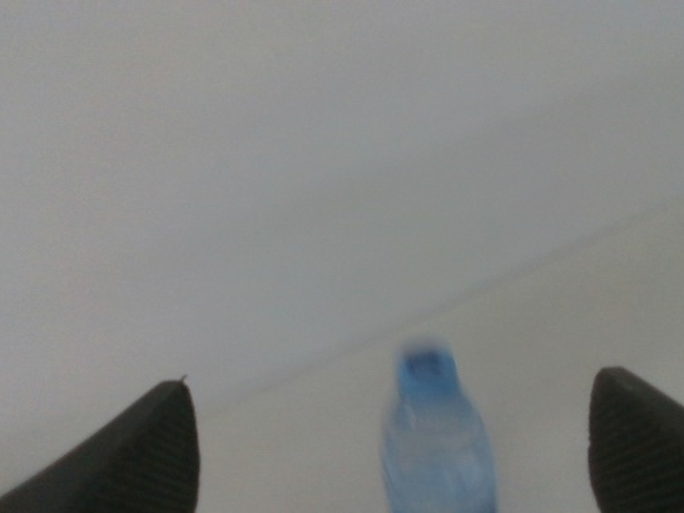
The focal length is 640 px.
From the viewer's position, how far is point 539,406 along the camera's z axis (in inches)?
19.79

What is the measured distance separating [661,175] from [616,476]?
0.69 metres

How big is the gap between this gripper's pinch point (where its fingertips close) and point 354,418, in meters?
0.43

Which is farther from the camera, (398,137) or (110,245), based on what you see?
(398,137)

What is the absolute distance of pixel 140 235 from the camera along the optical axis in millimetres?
475

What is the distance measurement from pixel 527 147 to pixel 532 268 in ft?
0.42

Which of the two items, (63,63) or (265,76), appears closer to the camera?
(63,63)

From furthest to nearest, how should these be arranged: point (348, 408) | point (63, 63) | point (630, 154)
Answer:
1. point (630, 154)
2. point (348, 408)
3. point (63, 63)

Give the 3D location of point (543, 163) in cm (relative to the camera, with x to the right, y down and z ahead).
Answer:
(19.6, -9.1, 61.7)

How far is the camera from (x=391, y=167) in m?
0.54

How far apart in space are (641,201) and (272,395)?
459mm

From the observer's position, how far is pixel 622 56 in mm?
600

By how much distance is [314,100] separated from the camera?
19.11 inches

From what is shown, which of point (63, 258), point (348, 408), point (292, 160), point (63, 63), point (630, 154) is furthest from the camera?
point (630, 154)

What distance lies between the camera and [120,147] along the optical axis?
442 mm

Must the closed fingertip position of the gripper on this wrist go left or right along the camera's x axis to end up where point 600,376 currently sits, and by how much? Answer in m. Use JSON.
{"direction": "right", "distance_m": 0.035}

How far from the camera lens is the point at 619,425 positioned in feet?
0.34

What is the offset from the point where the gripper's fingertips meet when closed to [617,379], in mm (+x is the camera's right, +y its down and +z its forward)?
(36, -8, -12)

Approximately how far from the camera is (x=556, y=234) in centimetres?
67.2

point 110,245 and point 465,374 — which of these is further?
point 465,374

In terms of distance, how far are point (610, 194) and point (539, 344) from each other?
0.727 ft

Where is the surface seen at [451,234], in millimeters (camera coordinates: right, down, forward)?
(103, -21, 607)

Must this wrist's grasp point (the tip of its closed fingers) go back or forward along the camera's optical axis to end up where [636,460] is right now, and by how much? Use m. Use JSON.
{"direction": "back", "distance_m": 0.021}

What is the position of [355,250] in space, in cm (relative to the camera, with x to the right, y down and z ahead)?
(1.2, -0.6, 56.6)

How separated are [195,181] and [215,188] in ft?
0.05

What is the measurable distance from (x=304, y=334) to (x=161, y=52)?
27.0cm

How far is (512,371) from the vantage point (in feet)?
1.77
